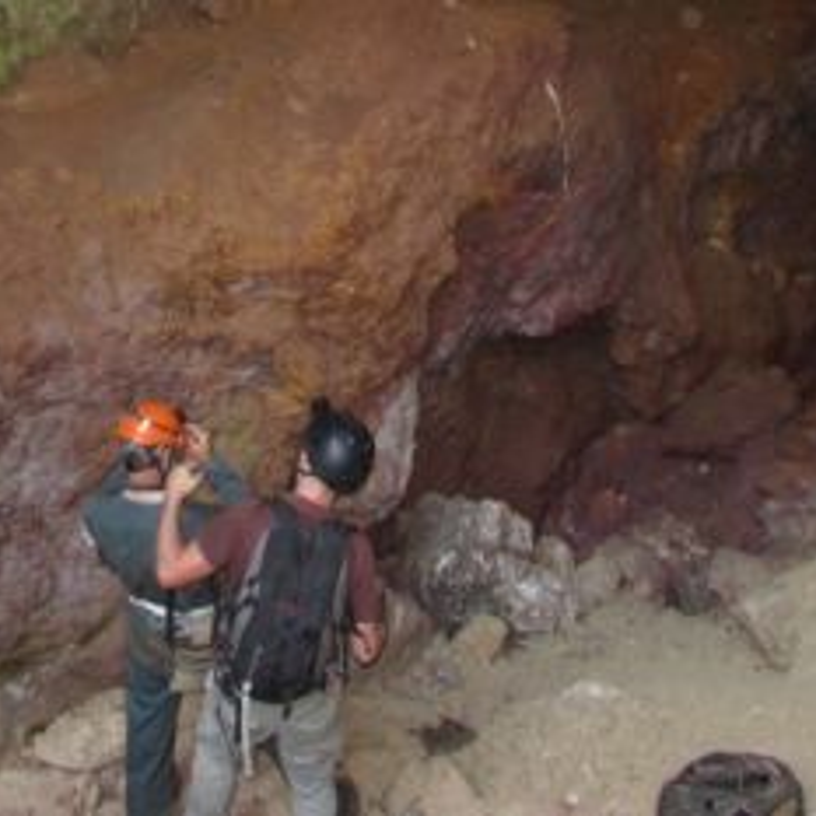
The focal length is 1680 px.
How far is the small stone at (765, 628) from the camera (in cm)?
574.2
